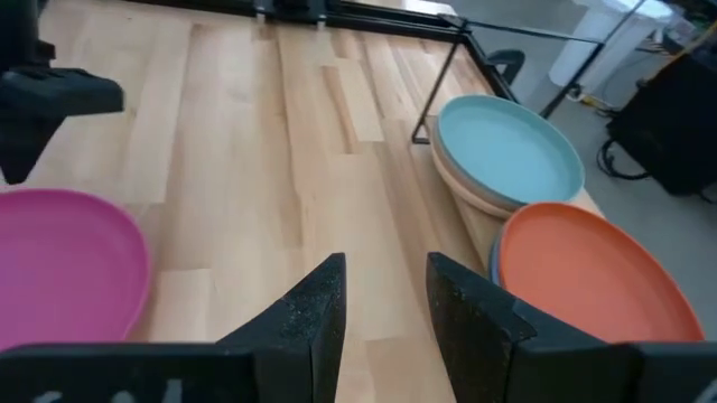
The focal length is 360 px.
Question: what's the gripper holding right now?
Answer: nothing, its jaws are open and empty

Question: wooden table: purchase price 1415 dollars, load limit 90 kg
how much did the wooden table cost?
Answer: the wooden table cost 1415 dollars.

Question: How far away from the viewer does the point @ (x=62, y=263) sit?
Answer: 31.7 cm

Question: Estimate the distance between the camera and point (x=132, y=307).
Answer: 30.0 cm

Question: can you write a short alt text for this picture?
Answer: a robot gripper's view of a wooden table with colorful plates on both sides.

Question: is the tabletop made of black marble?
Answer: no, it looks like light wood

Question: Point (x=277, y=205) or point (x=649, y=20), farther from camera?
Answer: point (x=649, y=20)

